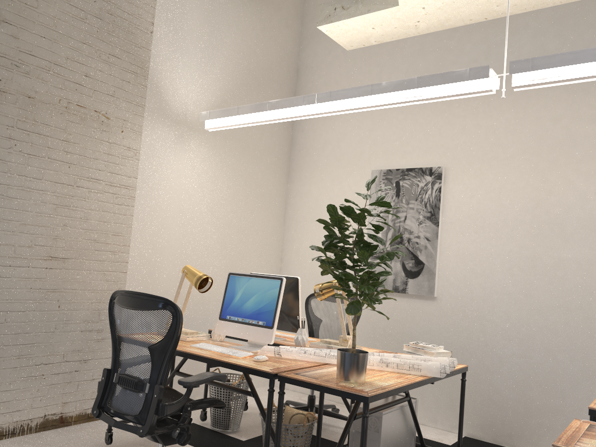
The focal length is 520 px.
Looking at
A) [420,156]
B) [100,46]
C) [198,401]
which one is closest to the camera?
[198,401]

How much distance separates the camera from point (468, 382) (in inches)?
173

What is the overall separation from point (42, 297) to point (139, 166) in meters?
1.27

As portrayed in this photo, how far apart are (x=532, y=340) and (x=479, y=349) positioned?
44cm

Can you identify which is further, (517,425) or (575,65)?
(517,425)

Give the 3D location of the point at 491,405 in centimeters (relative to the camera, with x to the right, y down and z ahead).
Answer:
(160, 144, 427)

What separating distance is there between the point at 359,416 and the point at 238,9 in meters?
4.06

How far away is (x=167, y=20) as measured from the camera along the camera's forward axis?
14.5 ft

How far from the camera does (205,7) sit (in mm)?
4753

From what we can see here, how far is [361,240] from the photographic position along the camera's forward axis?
8.60 ft

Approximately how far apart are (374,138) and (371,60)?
84cm

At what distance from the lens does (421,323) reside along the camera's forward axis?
4709mm

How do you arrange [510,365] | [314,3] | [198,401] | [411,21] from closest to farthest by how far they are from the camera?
[198,401], [411,21], [510,365], [314,3]

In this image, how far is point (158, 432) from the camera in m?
2.49

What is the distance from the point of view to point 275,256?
5.66 m

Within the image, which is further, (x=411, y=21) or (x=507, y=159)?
(x=507, y=159)

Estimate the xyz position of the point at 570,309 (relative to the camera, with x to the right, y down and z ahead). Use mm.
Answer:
(2114, 610, 4010)

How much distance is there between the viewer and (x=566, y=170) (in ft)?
13.6

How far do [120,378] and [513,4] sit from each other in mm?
3263

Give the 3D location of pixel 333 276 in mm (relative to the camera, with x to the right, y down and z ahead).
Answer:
(177, 223, 2546)

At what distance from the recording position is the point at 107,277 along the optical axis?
4.01 metres

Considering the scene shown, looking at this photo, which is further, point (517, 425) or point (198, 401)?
point (517, 425)

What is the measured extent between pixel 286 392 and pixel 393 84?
135 inches
